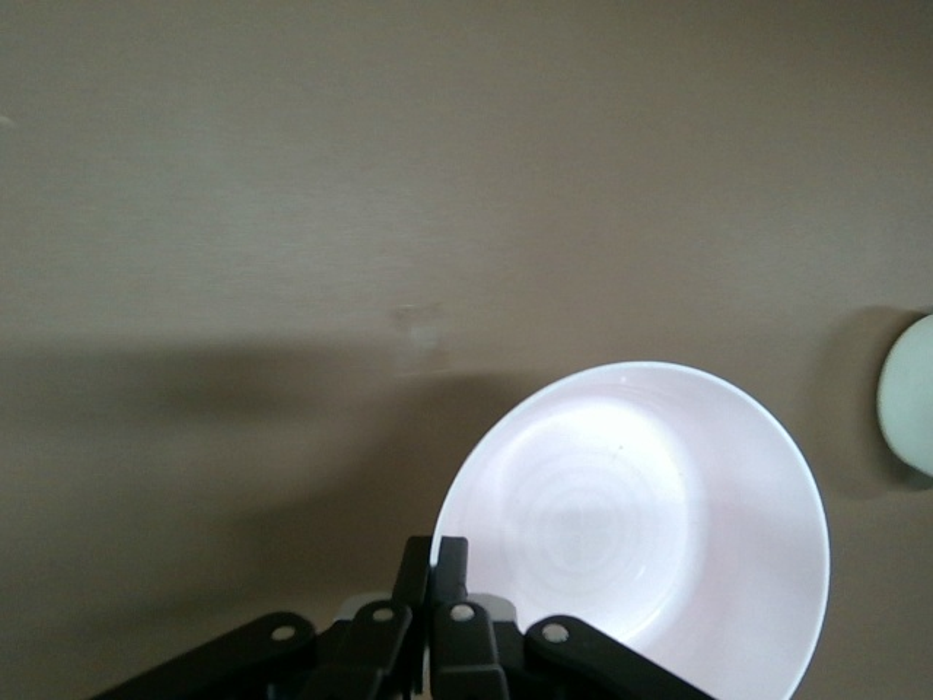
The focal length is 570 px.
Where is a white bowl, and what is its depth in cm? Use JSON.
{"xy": [639, 502], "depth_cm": 19.6}
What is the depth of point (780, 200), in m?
0.305
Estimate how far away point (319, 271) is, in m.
0.228
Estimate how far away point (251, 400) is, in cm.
22.3
